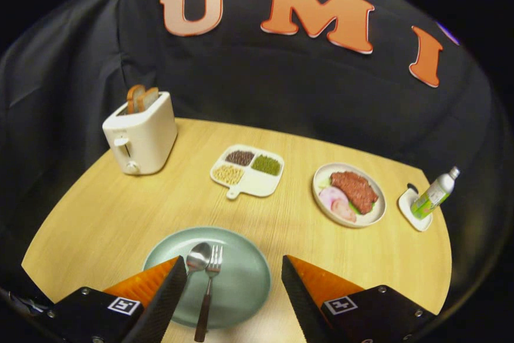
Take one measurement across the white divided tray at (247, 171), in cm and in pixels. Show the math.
Actual span: about 16.7 cm
Edges: (213, 165), (277, 183)
Span in pixels = sqrt((277 - 213)^2 + (183 - 165)^2) = 66 px
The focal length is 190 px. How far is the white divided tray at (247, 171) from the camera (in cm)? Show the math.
Distance = focal length * actual span / span in pixels = 190 * 16.7 / 66 = 48.1 cm
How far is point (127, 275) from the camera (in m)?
0.263
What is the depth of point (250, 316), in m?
0.209
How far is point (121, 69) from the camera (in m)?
0.579
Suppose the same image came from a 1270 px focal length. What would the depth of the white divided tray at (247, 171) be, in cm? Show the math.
Distance = focal length * actual span / span in pixels = 1270 * 16.7 / 66 = 321.3 cm
